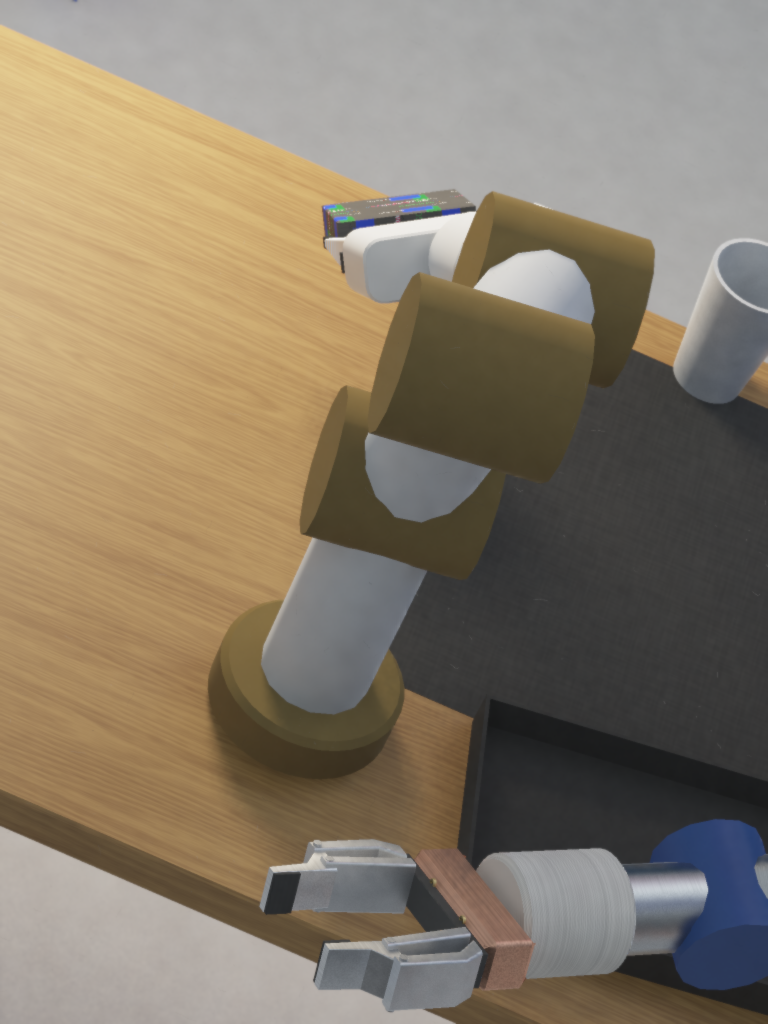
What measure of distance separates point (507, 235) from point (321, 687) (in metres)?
0.29

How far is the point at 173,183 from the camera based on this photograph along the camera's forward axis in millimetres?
2294

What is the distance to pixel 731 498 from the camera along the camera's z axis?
226.0cm

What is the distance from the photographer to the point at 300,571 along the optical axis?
1.94 metres

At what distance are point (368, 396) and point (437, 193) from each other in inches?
13.64

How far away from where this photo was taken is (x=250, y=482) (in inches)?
84.00

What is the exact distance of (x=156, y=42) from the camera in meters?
3.53

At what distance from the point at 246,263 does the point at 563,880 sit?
0.66 meters

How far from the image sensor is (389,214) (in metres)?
2.12

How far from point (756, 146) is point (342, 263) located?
5.758 ft

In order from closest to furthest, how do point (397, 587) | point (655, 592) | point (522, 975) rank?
point (522, 975) < point (397, 587) < point (655, 592)

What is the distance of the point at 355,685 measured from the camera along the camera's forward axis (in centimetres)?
196.9

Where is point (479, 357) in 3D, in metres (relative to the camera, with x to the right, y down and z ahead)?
(0.047, -0.076, 1.707)

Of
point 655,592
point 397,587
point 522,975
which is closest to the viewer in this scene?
point 522,975

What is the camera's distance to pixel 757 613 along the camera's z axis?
2197 mm

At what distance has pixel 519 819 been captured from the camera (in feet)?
6.62

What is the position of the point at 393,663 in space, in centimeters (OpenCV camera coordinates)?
(0.6, 8.9, 202.3)

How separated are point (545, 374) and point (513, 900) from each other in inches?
10.36

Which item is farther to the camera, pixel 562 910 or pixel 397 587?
pixel 397 587

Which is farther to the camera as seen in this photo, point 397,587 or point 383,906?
point 397,587

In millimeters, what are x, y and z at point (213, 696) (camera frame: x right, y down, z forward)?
(-98, 106, 1995)

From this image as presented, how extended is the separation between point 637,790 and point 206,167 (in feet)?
1.78

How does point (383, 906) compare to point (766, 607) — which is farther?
point (766, 607)
